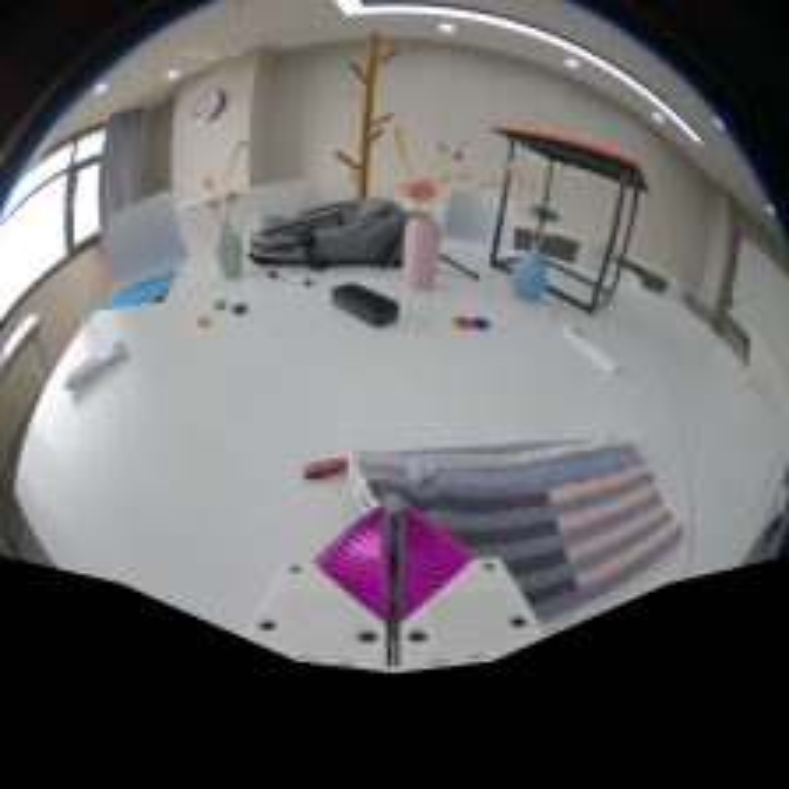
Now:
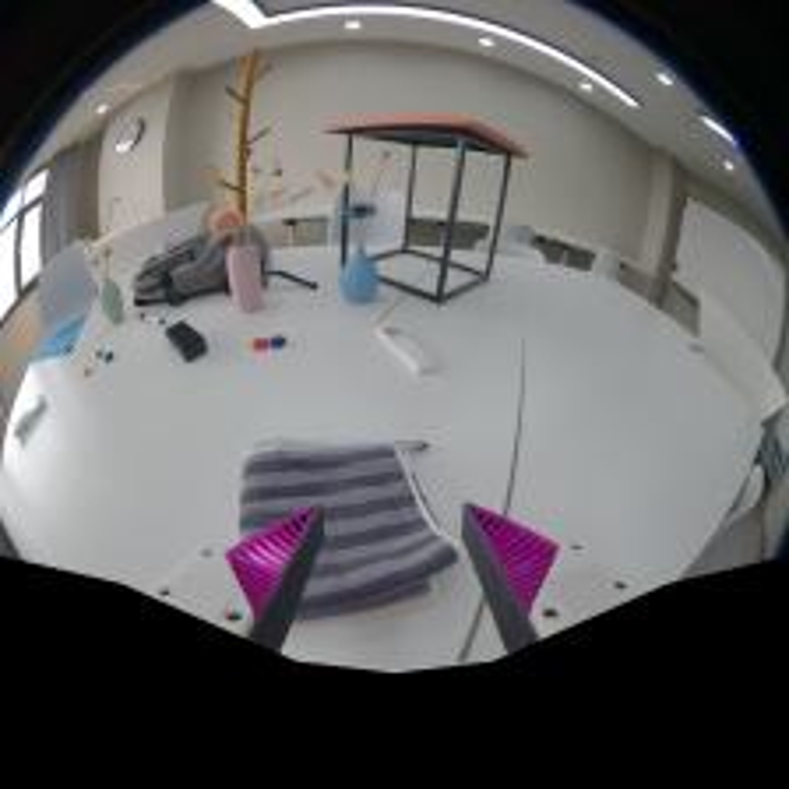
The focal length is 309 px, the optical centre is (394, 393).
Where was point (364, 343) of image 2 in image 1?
[556, 339]
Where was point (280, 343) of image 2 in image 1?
[481, 324]
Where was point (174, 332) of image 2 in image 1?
[349, 293]
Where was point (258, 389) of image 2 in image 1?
[484, 366]
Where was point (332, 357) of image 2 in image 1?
[537, 347]
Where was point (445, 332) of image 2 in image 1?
[608, 341]
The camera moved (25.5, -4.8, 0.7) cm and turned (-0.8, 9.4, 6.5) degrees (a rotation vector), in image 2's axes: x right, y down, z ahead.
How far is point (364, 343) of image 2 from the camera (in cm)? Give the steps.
Same point in image 1: (556, 339)
Lens distortion: too large to triangulate
Depth by eye: about 54.9 cm
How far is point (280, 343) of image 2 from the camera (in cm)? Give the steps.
Same point in image 1: (481, 324)
Lens distortion: too large to triangulate
Depth by eye: about 51.8 cm
